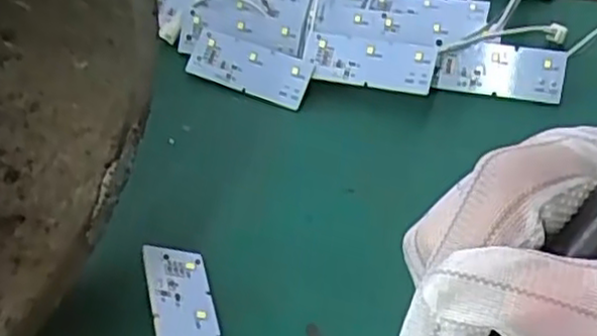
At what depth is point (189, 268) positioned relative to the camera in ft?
0.947

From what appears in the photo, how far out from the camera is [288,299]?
285 mm

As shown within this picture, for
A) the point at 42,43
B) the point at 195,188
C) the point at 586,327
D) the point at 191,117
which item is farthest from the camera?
the point at 191,117

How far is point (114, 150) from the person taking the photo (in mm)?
283

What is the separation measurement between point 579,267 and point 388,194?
166mm

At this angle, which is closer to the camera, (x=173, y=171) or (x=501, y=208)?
(x=501, y=208)

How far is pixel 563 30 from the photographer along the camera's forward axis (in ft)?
1.175

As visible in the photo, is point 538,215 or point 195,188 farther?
point 195,188

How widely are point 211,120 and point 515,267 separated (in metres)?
0.233

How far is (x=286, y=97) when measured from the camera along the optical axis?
0.358 m

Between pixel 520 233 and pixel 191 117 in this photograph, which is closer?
pixel 520 233

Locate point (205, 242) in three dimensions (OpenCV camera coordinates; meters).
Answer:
(-0.038, 0.031, 0.305)

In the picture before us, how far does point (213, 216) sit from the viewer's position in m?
0.318

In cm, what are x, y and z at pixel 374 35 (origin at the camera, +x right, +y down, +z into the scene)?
(3.7, -6.5, 36.1)

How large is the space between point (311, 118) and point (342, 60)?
0.032 m

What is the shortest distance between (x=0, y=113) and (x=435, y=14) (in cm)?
21.4

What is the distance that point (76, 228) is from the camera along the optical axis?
0.287 m

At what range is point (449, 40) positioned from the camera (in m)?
0.356

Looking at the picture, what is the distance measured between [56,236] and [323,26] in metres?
0.167

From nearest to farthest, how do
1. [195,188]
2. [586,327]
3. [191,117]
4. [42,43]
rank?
[586,327], [42,43], [195,188], [191,117]

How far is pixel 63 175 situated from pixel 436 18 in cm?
19.9

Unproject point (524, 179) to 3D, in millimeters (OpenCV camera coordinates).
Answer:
(49, 2, 158)

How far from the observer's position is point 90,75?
0.269m
